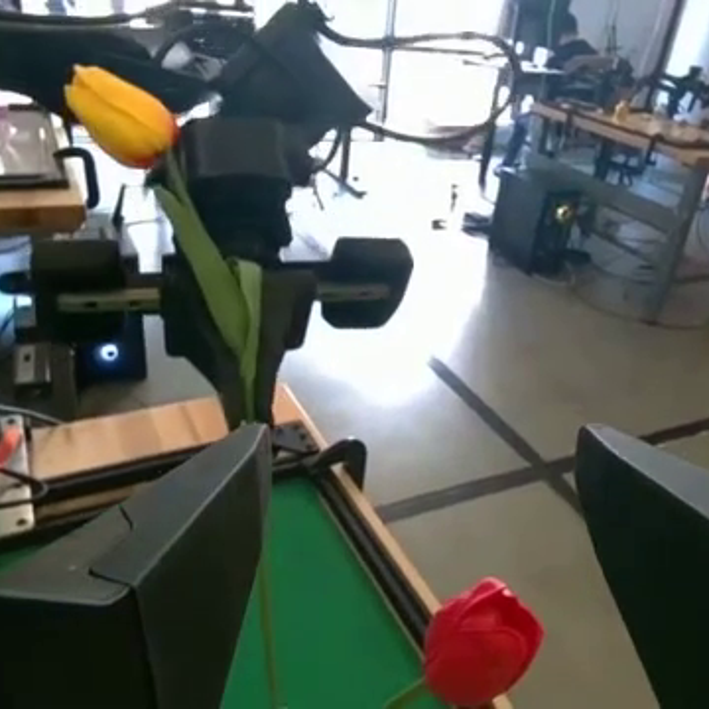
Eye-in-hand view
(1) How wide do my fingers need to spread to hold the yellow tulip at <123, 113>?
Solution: 3.0 centimeters
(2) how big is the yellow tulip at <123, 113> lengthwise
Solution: 5.0 centimeters
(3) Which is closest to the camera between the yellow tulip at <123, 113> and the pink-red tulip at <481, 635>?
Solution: the pink-red tulip
